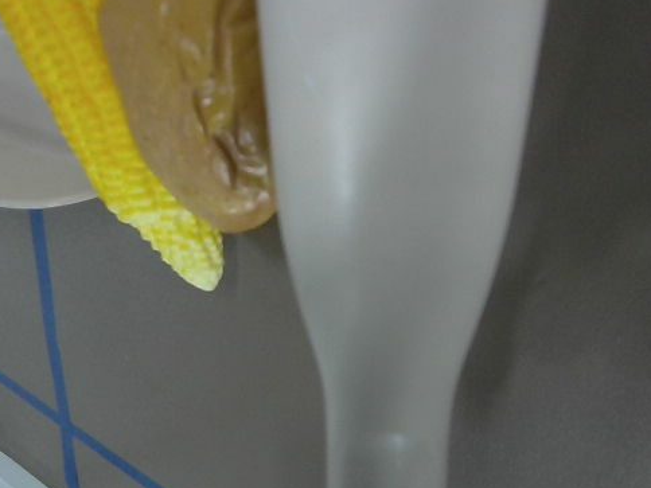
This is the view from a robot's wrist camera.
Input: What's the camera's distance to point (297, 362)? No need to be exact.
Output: Close to 0.23m.
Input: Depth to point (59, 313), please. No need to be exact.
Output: 0.32m from the camera.
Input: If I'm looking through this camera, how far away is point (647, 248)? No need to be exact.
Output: Looks like 0.15m.
